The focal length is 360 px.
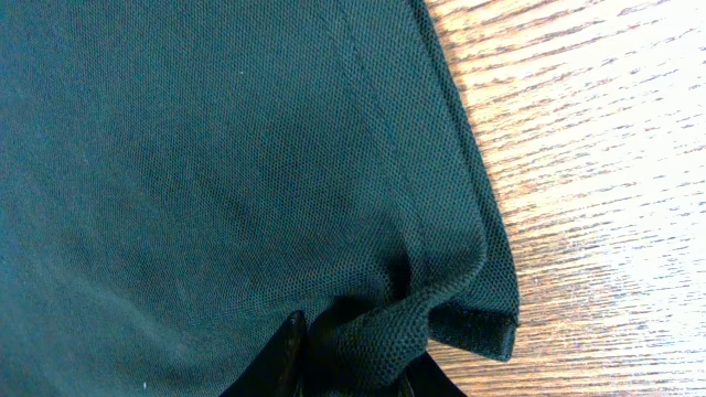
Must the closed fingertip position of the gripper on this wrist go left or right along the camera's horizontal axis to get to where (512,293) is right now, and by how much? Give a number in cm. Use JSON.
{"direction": "right", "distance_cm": 4.0}

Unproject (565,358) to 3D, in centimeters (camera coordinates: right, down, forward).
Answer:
(5.5, 4.1, 9.1)

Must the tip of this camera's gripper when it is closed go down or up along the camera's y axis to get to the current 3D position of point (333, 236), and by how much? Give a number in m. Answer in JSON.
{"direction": "up", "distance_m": 0.024}

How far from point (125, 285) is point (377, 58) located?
0.117 m

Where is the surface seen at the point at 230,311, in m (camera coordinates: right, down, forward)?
(-0.038, 0.036, 0.114)

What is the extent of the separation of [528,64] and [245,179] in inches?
3.06

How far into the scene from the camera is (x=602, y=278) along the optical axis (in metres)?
0.084

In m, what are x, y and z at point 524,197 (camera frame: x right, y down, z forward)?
(0.042, 0.000, 0.085)

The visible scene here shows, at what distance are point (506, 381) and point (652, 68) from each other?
8.2cm

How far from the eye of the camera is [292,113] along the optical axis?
94mm

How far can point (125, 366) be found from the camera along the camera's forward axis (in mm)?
138

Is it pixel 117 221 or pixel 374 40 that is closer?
pixel 374 40

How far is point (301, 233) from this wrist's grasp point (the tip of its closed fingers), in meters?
0.029

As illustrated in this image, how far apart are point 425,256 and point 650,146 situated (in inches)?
2.12

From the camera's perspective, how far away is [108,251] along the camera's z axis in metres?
0.128

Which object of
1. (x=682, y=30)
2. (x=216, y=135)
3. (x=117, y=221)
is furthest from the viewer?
(x=117, y=221)

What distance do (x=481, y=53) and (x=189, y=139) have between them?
3.27 inches

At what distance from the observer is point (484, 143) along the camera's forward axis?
8.5 centimetres

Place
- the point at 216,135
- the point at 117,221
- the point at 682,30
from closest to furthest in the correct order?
the point at 682,30 → the point at 216,135 → the point at 117,221

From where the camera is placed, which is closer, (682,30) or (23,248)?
(682,30)

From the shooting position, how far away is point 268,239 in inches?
4.15

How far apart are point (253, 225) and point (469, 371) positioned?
74 millimetres

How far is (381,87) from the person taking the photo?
85mm

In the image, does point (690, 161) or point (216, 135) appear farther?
point (216, 135)

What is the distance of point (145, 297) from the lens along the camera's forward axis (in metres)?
0.126

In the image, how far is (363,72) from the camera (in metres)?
0.085

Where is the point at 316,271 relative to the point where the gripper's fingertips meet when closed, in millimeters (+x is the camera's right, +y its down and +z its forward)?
(-9, -14, 6)
